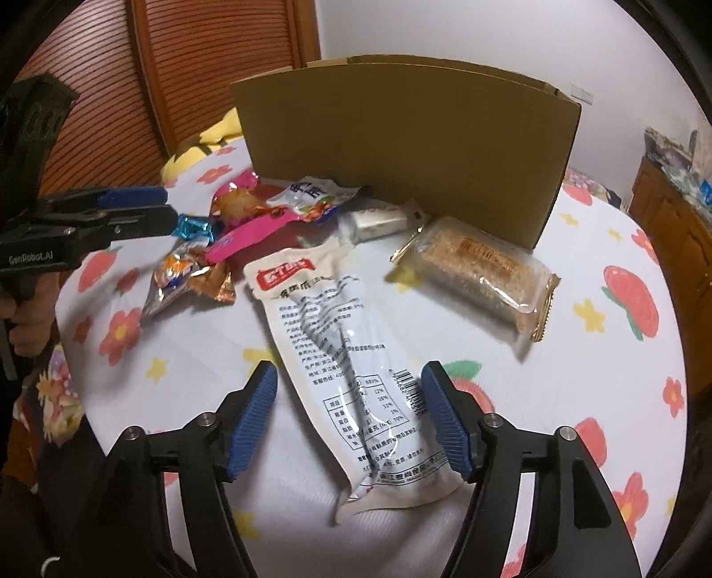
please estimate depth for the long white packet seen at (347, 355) ~12.4 cm
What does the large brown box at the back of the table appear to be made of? The box appears to be made of cardboard.
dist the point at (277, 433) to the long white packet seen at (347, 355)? ~5.2 cm
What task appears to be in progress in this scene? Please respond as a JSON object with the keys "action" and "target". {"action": "reach to grasp", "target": "long white packet with printed text"}
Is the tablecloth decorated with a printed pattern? Yes, it is.
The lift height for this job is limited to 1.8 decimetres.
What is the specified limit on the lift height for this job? 1.8 decimetres
